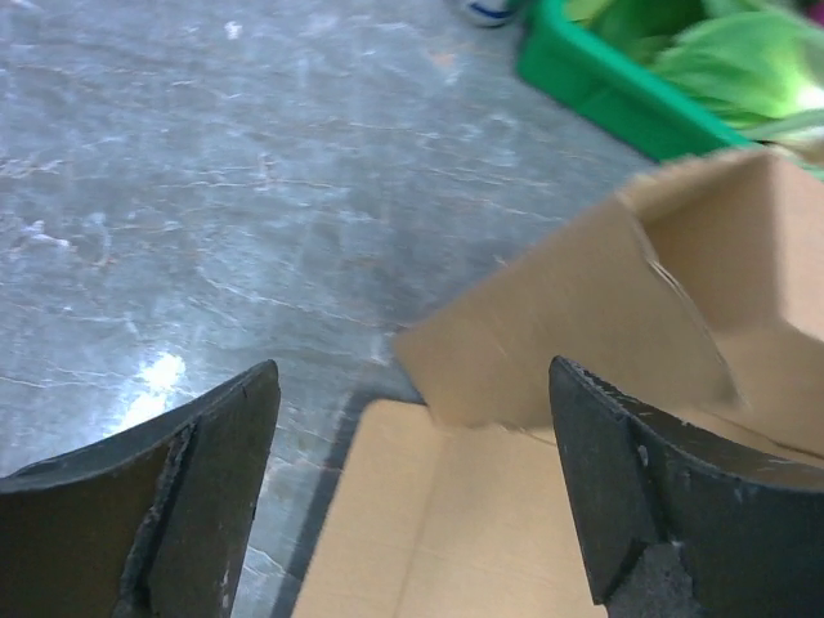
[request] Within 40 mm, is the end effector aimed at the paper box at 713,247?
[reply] nope
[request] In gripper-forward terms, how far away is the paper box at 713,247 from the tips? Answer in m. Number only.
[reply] 0.029
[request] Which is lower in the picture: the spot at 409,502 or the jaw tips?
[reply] the spot at 409,502
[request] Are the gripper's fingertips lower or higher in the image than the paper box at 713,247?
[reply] lower
